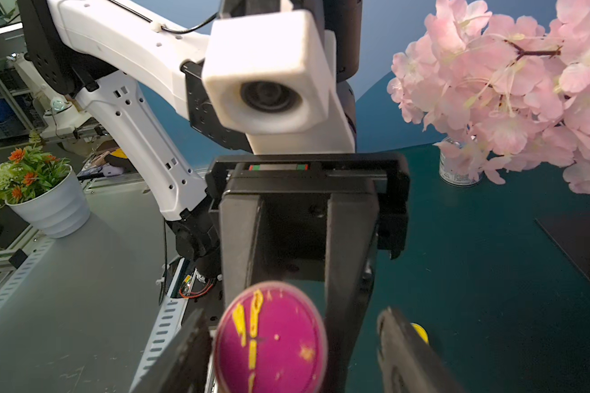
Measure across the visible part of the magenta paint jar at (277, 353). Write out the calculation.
Physical size ≈ 3.0 cm
Edge pixels: (214, 340), (326, 364)
Size in pixels = sqrt((326 - 214)^2 + (364 - 340)^2) = 115 px
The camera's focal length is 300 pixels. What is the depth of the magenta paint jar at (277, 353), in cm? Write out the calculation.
Distance = focal length * physical size / size in pixels = 300 * 3.0 / 115 = 7.8 cm
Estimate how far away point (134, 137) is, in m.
0.390
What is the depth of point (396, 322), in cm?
8.1
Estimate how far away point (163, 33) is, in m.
0.285
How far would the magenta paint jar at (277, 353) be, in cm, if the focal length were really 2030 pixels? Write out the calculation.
Distance = focal length * physical size / size in pixels = 2030 * 3.0 / 115 = 53.0 cm
